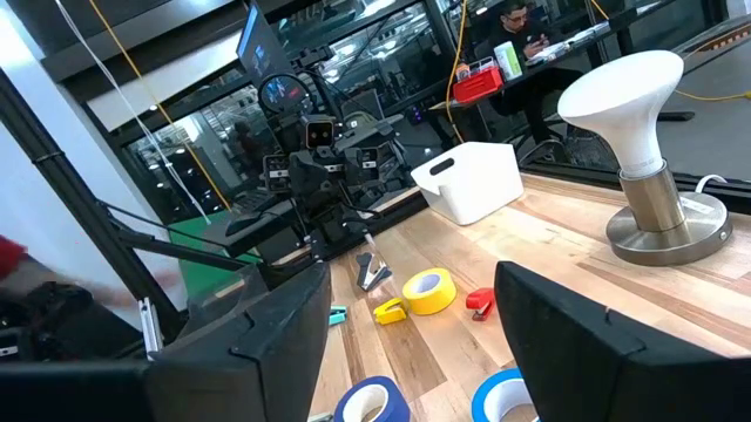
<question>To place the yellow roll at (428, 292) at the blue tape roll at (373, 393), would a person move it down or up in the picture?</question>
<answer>Down</answer>
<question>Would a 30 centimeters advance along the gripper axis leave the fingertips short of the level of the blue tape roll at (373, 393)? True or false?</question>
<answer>False</answer>
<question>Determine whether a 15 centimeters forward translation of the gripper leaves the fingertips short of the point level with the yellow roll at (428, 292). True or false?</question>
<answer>True</answer>
